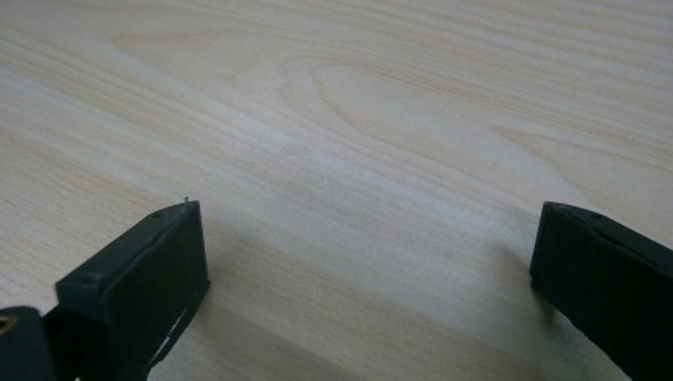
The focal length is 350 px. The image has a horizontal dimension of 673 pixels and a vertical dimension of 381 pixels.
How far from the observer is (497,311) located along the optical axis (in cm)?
9.2

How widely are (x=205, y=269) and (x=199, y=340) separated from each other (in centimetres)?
1.8

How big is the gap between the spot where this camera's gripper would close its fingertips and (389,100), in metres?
0.045

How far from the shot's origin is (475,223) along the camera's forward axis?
0.340 feet

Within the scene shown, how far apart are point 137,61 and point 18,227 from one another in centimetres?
7.3

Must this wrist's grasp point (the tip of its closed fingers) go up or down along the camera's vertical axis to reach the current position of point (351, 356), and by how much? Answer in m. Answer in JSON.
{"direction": "down", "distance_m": 0.034}

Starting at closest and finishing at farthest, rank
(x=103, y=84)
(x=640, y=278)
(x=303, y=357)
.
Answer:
(x=640, y=278)
(x=303, y=357)
(x=103, y=84)

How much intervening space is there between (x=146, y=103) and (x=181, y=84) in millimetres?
14

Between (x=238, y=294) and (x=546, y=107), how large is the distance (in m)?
0.123

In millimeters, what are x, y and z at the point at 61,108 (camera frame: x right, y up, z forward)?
(-101, 31, 126)

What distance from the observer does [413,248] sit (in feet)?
0.329

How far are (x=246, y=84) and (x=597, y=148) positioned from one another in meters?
0.126

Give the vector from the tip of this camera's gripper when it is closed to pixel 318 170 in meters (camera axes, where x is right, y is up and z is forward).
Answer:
(-0.014, 0.015, 0.000)

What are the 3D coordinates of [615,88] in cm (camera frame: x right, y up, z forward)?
(10.5, 3.9, 12.8)

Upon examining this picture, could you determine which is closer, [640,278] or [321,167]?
[640,278]

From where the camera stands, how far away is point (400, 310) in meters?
0.092

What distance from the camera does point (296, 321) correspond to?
9.1 centimetres

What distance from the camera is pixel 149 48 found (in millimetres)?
140

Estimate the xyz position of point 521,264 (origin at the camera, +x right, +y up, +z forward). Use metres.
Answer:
(0.053, -0.021, 0.098)

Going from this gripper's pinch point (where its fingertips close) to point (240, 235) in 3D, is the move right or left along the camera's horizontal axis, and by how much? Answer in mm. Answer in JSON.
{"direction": "left", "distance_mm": 37}

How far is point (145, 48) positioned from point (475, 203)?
0.140 m

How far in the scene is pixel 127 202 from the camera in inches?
4.23

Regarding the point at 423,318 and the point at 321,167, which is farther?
the point at 321,167

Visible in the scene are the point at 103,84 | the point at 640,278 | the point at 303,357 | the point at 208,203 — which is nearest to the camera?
the point at 640,278

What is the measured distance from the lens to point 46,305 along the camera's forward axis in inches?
3.65

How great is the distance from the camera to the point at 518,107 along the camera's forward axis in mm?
124
